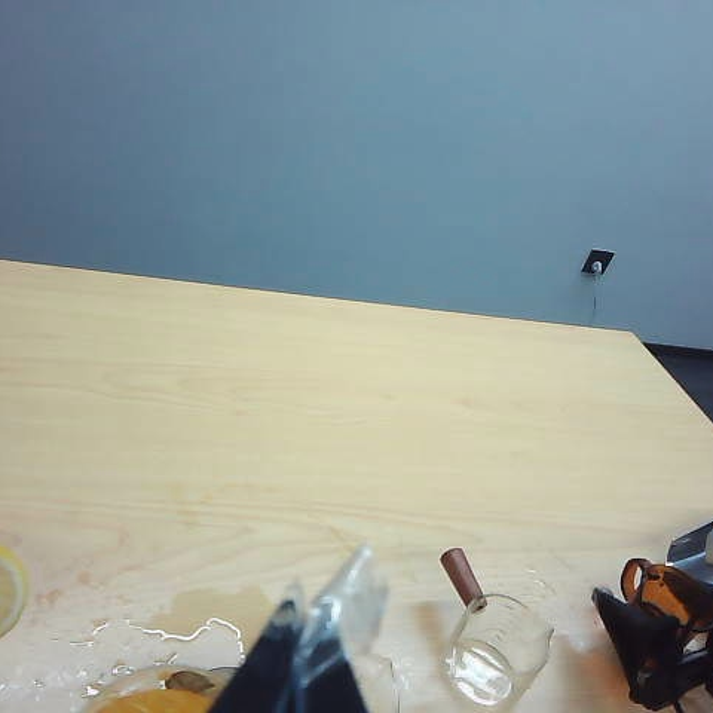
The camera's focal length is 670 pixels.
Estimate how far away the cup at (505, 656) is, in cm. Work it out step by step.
Physical size ~ 6.5 cm
Edge pixels: (454, 631), (537, 672)
Size in pixels = sqrt((537 - 454)**2 + (672 - 631)**2) = 93 px
Distance = focal length * physical size / size in pixels = 670 * 6.5 / 93 = 46.8 cm
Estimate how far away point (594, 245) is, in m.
2.308
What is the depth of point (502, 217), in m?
2.146
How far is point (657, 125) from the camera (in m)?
2.080
